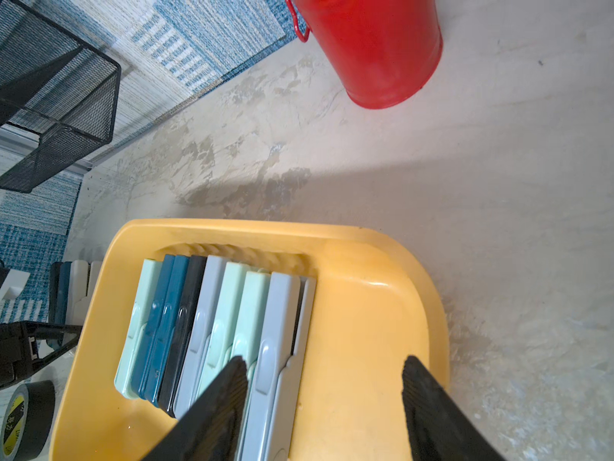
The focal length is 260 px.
[INFO] the spot at column 602, row 183 camera range: 5.5 inches
[INFO] range to the spot at column 596, row 88: 5.9 inches
[INFO] the spot at column 447, row 126 z-depth: 7.8 inches
